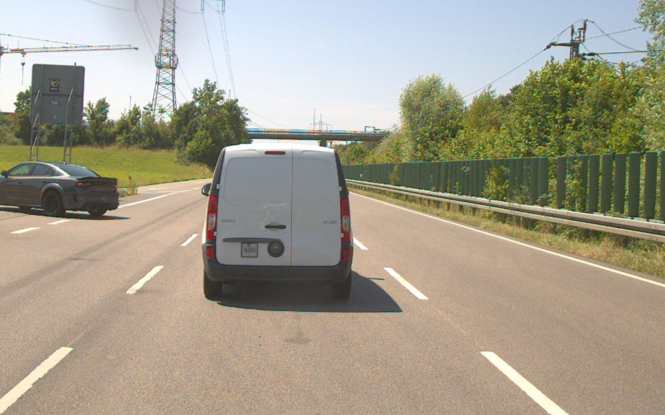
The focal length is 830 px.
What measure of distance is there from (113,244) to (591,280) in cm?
880

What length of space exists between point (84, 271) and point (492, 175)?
1679cm

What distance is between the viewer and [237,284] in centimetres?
944

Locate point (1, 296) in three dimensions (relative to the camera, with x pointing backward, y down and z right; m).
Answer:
(-9.48, 0.98, -3.82)

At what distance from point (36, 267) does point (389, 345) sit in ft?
22.4

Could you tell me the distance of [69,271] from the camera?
11.7 meters

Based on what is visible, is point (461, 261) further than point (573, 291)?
Yes

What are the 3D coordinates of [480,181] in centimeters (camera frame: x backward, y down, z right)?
(-2763, -84, 490)

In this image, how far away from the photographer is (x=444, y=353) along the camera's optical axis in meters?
6.99

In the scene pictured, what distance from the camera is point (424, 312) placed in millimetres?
8946

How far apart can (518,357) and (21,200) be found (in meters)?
19.9

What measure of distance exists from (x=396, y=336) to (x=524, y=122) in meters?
23.4

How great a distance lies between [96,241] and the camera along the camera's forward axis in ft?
53.8

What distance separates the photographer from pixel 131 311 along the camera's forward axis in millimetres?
8621

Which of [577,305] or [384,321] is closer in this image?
[384,321]

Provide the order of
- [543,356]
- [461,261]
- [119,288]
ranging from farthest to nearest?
[461,261]
[119,288]
[543,356]

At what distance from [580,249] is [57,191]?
1433 cm

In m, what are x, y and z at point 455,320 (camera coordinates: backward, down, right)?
(-8.58, 1.10, 1.25)

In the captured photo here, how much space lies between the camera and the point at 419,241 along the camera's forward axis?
18027mm

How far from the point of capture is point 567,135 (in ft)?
86.0

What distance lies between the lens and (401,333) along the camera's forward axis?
7.77m

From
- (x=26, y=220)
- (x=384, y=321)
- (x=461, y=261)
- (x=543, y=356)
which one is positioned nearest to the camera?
(x=543, y=356)

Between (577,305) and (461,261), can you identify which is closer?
(577,305)
